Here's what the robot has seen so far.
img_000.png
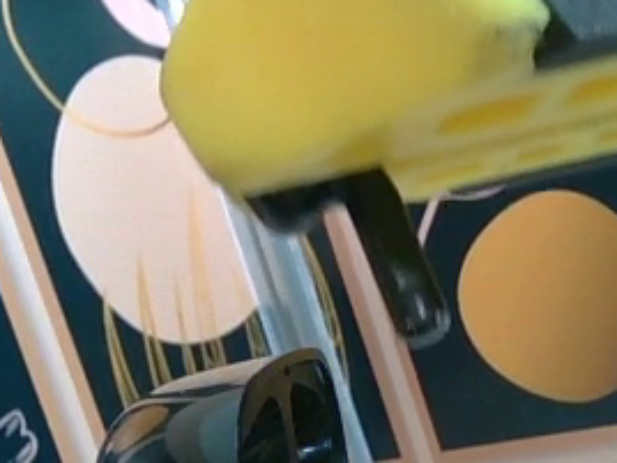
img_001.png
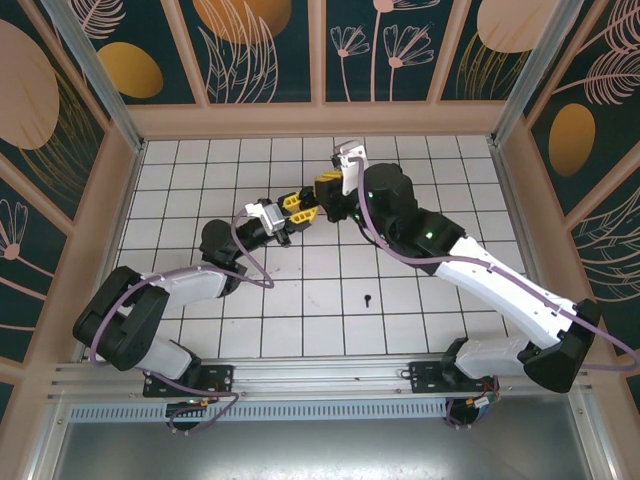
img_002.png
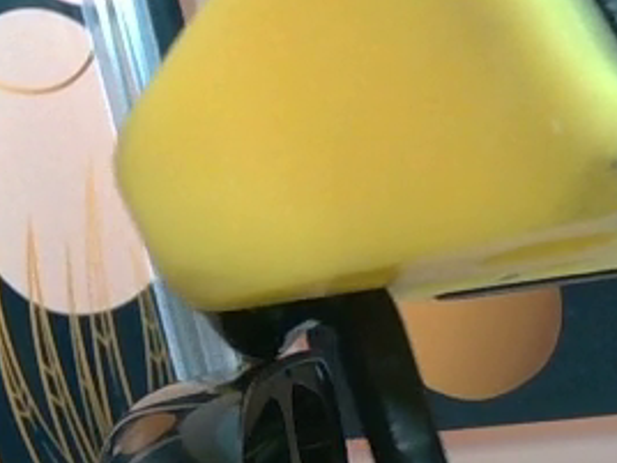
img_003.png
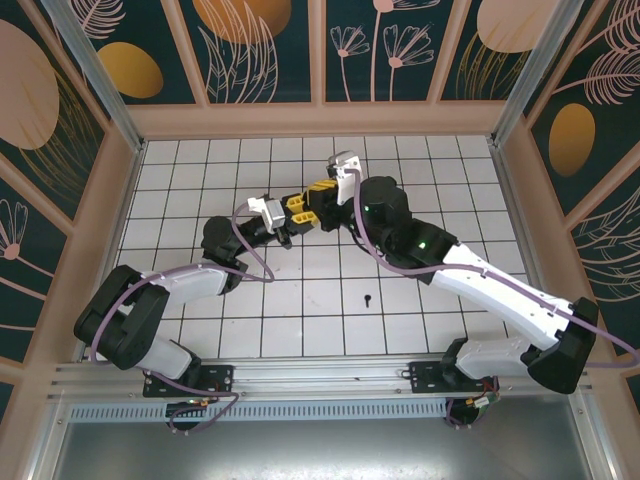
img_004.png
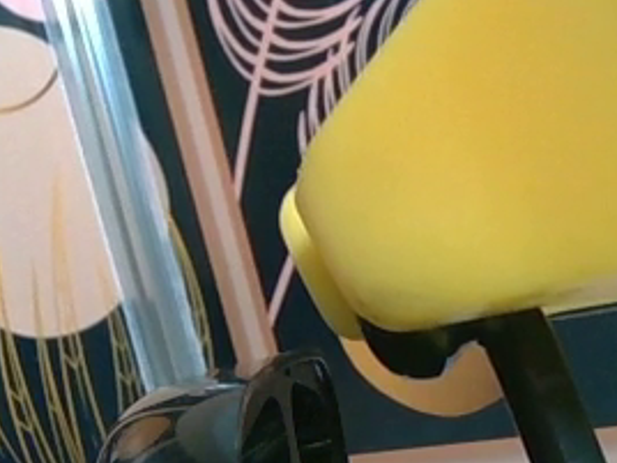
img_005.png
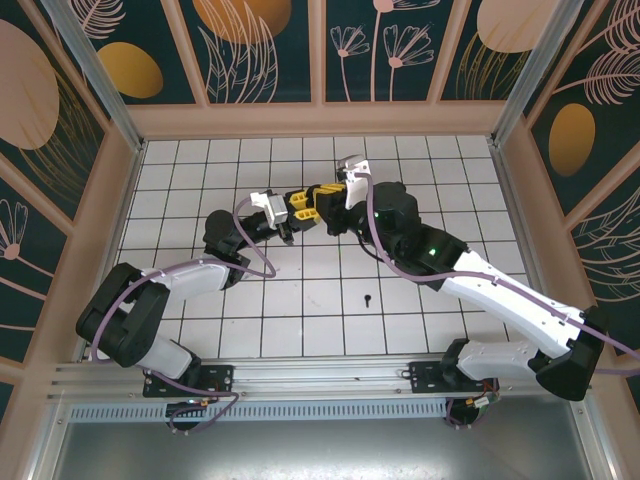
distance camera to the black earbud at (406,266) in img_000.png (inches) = 4
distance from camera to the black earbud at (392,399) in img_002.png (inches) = 3
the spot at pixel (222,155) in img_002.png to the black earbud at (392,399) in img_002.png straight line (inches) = 1
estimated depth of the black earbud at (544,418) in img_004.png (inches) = 3
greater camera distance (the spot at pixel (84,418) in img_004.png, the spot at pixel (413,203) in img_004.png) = spot at pixel (84,418) in img_004.png
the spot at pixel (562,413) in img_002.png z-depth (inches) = 28
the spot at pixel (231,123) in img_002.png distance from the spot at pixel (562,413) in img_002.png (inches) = 28
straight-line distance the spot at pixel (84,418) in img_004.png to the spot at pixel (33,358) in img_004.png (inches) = 3
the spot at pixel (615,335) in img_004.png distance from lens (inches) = 27
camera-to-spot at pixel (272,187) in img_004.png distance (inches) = 31
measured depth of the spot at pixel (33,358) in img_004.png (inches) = 29
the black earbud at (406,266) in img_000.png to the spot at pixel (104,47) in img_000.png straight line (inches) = 29
